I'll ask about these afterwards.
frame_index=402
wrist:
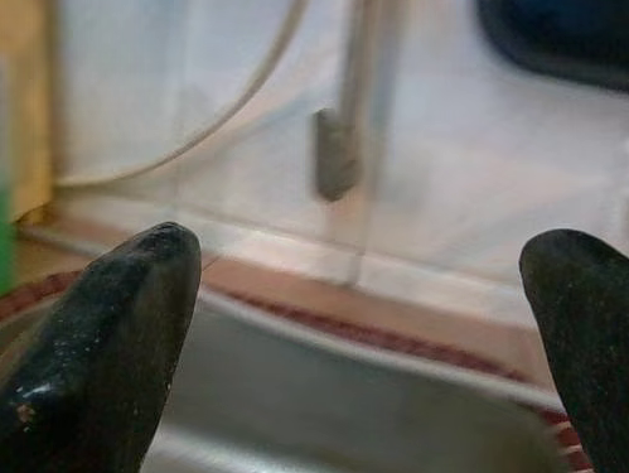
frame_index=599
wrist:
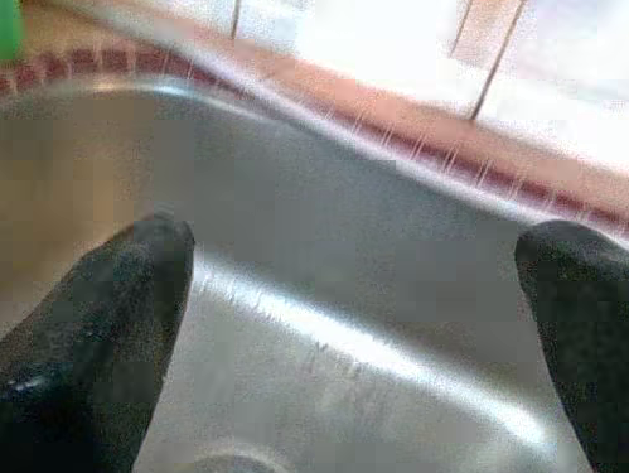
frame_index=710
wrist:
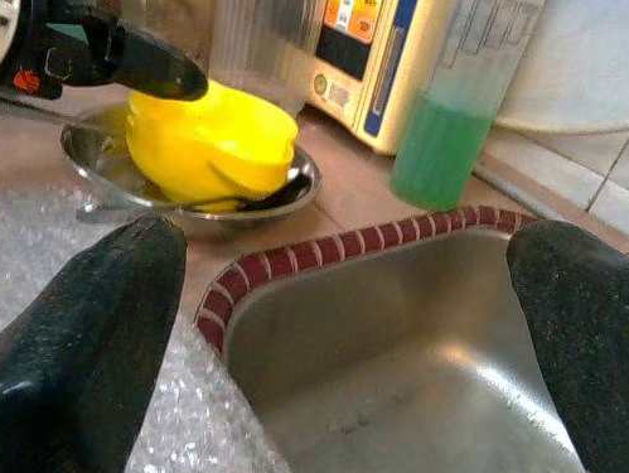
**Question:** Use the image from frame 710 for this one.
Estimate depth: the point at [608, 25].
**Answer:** It's about 17.1 in away.

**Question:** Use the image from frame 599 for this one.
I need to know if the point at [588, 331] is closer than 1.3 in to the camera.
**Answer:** no

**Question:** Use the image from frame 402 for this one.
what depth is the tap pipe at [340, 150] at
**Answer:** About 14.8 in.

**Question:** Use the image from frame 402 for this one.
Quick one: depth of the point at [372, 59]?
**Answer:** Estimated at 16.1 in.

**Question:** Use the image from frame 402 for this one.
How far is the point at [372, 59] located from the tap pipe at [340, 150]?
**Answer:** ~3.7 in

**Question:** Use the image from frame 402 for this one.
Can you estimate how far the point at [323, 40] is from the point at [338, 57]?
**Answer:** Somewhere around 0.7 in.

